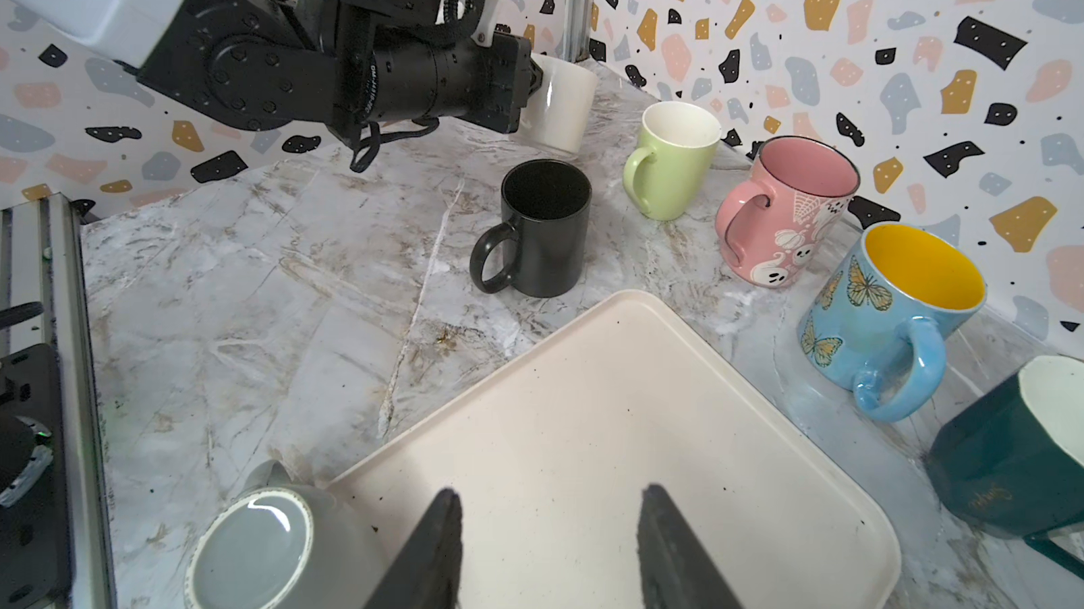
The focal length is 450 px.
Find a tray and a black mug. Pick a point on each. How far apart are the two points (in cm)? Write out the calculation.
Tray: at (622, 408), depth ≈ 36.8 cm
Black mug: at (541, 233), depth ≈ 37.9 cm
Gap in the image plane ≈ 14.8 cm
Depth gap = 37.9 − 36.8 = 1.1 cm
Straight-line distance = √(gap in the image plane² + depth gap²) = √(14.8² + 1.1²) = 14.8 cm
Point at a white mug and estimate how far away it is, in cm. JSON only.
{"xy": [289, 562], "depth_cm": 20.3}
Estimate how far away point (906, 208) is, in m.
0.52
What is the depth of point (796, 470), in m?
0.34
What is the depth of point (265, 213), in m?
0.50
